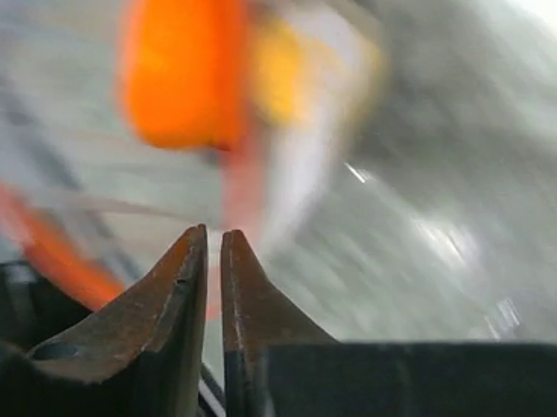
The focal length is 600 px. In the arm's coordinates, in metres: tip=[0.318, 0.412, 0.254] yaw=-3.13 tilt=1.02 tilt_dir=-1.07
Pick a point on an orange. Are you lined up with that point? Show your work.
Orange: at (180, 41)
Where the gripper would land, going straight down: (488, 190)
Gap right in the picture ≈ -0.094 m
Gap up in the picture ≈ 0.073 m
Picture right, in the arm's axes = (cos(yaw), sin(yaw)) = (cos(-3.13), sin(-3.13)) = (-1.000, -0.012)
Picture up, in the arm's axes = (-sin(yaw), cos(yaw)) = (0.012, -1.000)
Move = gap right × picture right + gap up × picture up = -0.094 × (-1.000, -0.012) + 0.073 × (0.012, -1.000) = (0.095, -0.072) m
Target = tip + move = (0.318, 0.412) + (0.095, -0.072) = (0.413, 0.340) m
Distance to move = √(0.095² + (-0.072)²) = 0.119 m
Lined up (within 0.02 m)? 0.119 ≥ 0.02, so no
